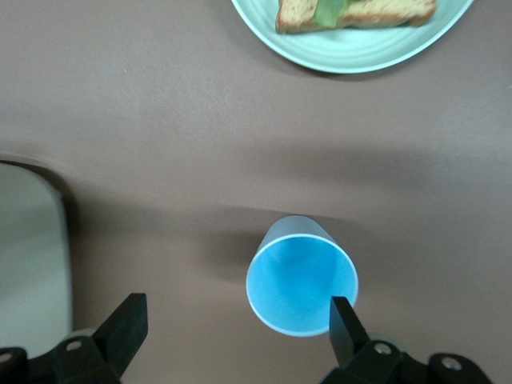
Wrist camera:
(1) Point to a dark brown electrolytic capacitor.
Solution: dark brown electrolytic capacitor not found
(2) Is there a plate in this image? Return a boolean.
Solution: true
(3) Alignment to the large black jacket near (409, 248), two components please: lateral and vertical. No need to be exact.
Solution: no large black jacket in this image
